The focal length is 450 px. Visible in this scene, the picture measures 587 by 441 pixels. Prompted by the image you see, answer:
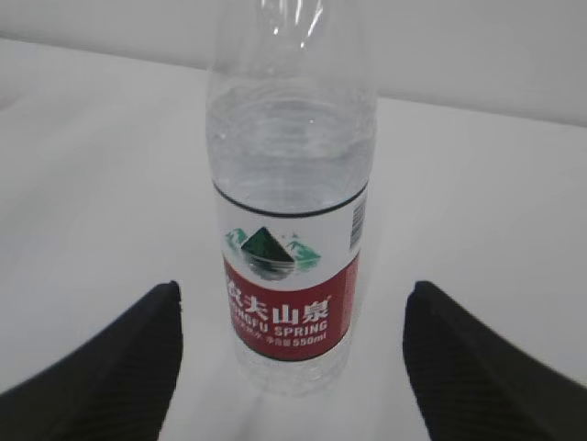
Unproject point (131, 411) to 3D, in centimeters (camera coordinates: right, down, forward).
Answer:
(-3.1, 3.9, 8.5)

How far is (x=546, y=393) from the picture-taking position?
70mm

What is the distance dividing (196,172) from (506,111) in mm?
349

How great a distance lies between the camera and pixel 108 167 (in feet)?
1.358

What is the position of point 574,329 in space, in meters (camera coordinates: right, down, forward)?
(0.167, 0.075, 0.271)

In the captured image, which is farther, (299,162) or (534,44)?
(534,44)

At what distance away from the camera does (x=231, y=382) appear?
244mm

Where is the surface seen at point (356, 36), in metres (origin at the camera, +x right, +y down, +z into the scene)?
(0.068, -0.188, 0.509)

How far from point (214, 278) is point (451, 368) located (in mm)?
231

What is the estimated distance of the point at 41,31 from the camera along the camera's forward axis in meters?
0.671

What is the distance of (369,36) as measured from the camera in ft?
1.653

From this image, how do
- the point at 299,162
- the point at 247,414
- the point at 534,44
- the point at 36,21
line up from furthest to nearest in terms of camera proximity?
the point at 36,21 > the point at 534,44 > the point at 247,414 > the point at 299,162

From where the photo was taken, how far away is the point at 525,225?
0.350m

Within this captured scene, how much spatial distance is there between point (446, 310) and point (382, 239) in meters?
0.242

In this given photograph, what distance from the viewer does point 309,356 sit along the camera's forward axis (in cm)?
21.9

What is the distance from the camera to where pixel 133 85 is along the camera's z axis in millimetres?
558

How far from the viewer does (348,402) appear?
235mm

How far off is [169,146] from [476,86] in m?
0.337

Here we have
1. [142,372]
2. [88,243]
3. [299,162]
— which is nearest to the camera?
[142,372]

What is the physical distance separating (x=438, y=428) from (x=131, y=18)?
0.635 metres

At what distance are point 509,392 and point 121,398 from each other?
6.5 centimetres

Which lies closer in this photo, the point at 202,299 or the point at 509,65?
the point at 202,299
